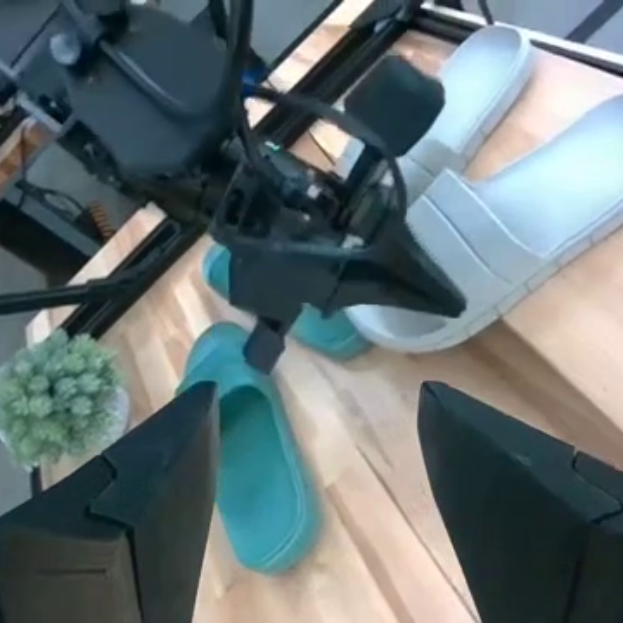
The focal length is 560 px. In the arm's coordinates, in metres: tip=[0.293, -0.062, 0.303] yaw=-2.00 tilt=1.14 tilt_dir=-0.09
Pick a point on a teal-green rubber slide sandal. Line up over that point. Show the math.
Teal-green rubber slide sandal: pixel (269, 502)
Where the gripper would land: (616, 613)
Gap right in the picture ≈ -0.227 m
Gap up in the picture ≈ 0.102 m
Picture right, in the arm's axes = (cos(yaw), sin(yaw)) = (cos(-2.00), sin(-2.00)) = (-0.416, -0.909)
Picture up, in the arm's axes = (-sin(yaw), cos(yaw)) = (0.909, -0.416)
Move = gap right · picture right + gap up · picture up = -0.227 · (-0.416, -0.909) + 0.102 · (0.909, -0.416) = (0.187, 0.164) m
Target = tip + move = (0.293, -0.062) + (0.187, 0.164) = (0.480, 0.102) m
Length of the move = √(0.187² + 0.164²) = 0.249 m
Already lined up (within 0.02 m)? 0.249 ≥ 0.02, so no
